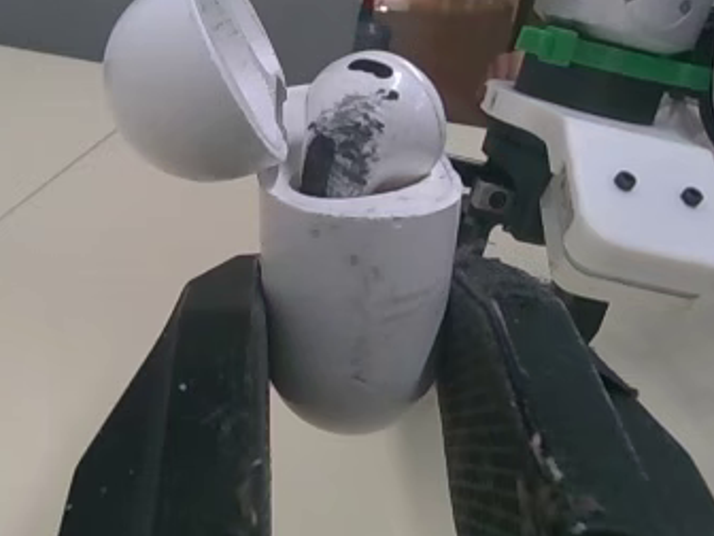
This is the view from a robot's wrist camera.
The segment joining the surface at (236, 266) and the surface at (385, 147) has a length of 2.1 cm.
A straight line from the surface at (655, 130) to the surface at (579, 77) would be 2.9 cm long.
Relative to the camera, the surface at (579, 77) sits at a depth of 26.4 cm.
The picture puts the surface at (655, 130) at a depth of 26.5 cm.
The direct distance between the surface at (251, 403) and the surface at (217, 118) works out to 2.5 cm.
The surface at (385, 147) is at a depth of 7.8 cm.
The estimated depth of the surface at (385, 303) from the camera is 7.9 cm.
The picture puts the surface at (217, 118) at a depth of 7.2 cm.
